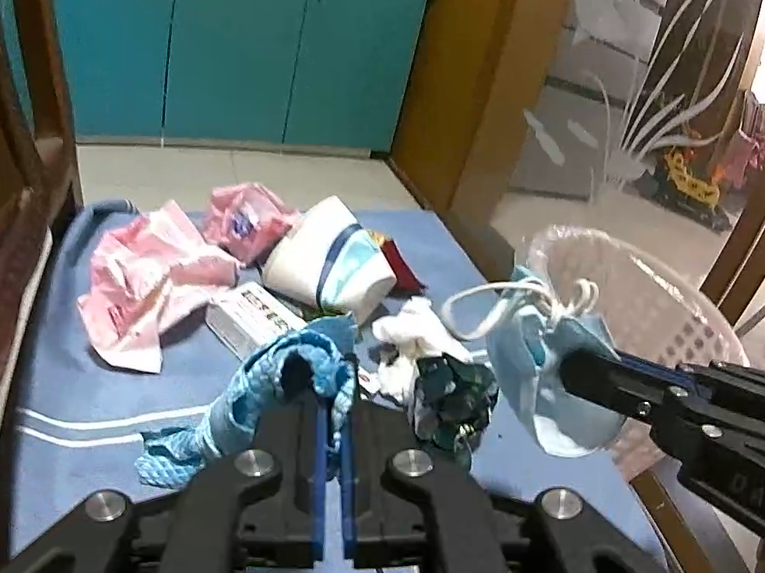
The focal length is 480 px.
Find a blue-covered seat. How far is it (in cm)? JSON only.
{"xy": [99, 403], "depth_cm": 26.7}
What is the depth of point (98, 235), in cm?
40.7
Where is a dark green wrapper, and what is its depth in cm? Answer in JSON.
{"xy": [447, 396], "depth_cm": 25.2}
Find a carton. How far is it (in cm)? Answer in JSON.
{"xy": [254, 321], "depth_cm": 32.8}
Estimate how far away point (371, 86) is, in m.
1.611
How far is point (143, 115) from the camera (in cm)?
145.1
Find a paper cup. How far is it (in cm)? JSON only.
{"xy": [331, 264], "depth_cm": 37.0}
